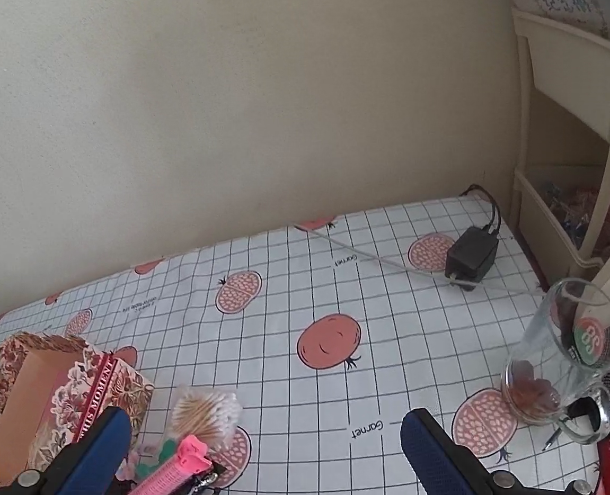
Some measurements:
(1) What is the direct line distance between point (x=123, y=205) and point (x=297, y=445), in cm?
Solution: 48.7cm
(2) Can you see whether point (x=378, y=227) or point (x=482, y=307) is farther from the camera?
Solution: point (x=378, y=227)
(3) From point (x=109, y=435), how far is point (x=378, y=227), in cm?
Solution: 41.7cm
